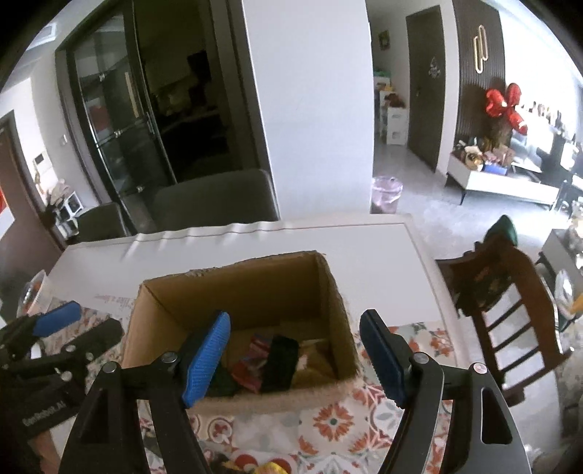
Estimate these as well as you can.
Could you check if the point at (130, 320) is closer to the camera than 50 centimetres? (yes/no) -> yes
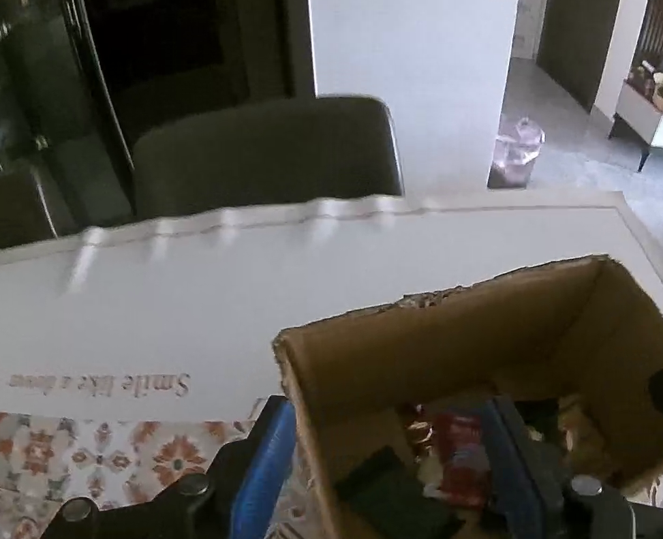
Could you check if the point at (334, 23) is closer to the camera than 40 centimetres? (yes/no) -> no
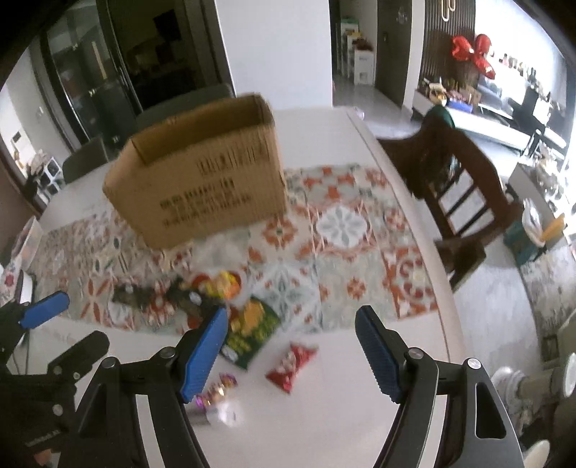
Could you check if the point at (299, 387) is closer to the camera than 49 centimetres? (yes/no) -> yes
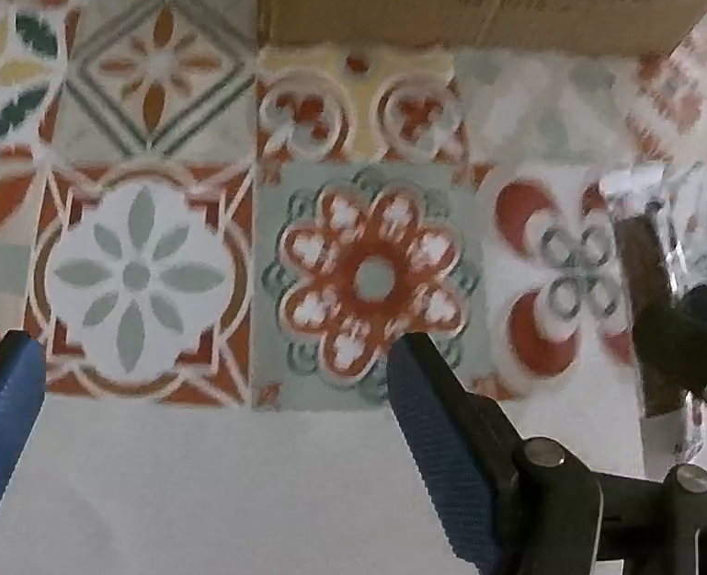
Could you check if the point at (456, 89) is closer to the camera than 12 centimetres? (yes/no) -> no
